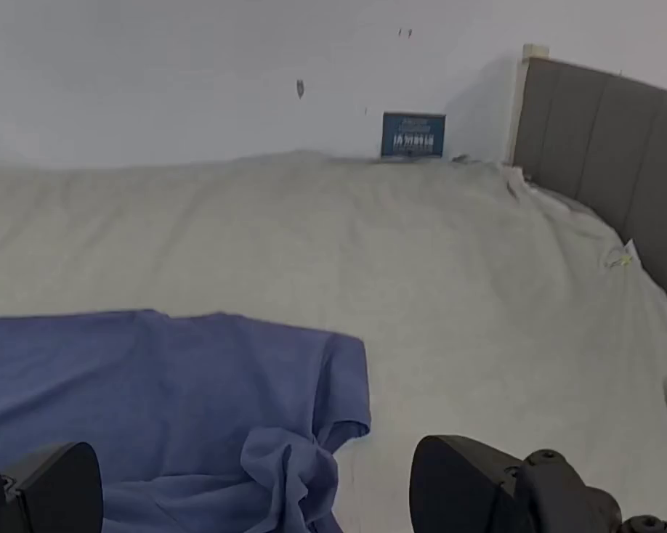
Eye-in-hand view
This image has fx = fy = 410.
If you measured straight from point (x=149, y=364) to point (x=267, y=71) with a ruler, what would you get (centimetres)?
Approx. 85.2 cm.
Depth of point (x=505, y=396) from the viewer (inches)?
Approx. 15.6 in.
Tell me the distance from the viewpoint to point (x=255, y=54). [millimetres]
Approx. 955 mm.
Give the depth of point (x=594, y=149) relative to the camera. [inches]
Approx. 27.6 in.
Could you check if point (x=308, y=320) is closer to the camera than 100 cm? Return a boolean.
True
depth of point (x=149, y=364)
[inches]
Approx. 15.2 in.
